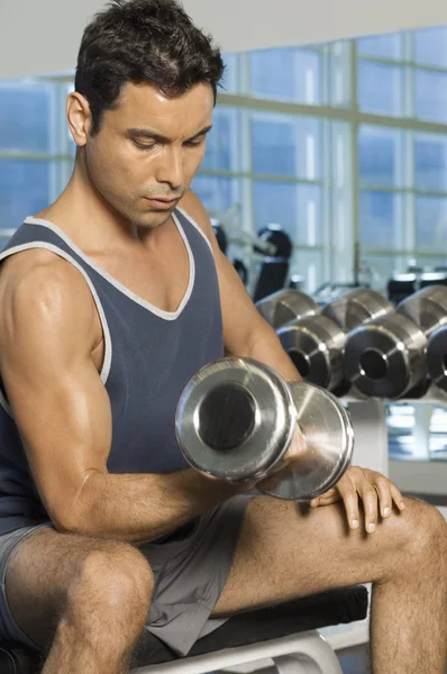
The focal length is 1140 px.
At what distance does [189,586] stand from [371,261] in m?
2.36

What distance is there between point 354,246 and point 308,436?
2.57 metres

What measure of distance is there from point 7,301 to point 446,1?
1891mm

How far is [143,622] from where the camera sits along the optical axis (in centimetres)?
143

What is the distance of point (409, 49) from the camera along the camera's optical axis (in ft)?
11.5

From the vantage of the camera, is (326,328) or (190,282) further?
(326,328)

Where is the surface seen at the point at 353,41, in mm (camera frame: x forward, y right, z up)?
(3408, 389, 887)

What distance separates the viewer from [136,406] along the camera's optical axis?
5.58 feet

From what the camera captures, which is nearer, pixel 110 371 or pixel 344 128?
pixel 110 371

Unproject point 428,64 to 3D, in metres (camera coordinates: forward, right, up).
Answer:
(3.60, 0.65, 0.86)

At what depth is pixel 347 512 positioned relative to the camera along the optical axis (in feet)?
5.33

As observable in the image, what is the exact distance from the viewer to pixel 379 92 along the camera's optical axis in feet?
12.7

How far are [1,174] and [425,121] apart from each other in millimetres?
2048

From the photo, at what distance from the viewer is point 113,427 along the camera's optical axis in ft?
5.58

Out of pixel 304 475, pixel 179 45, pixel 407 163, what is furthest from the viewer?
pixel 407 163

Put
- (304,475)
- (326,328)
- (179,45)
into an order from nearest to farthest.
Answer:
(304,475) → (179,45) → (326,328)

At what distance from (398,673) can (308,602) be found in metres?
0.20

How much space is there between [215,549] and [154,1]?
0.83 metres

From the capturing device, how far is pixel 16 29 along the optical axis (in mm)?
3916

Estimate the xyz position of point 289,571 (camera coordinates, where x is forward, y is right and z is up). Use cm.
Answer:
(168, 10, -35)

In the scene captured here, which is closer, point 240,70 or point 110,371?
point 110,371

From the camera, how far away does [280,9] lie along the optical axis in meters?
3.35

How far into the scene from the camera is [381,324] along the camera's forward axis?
2762mm
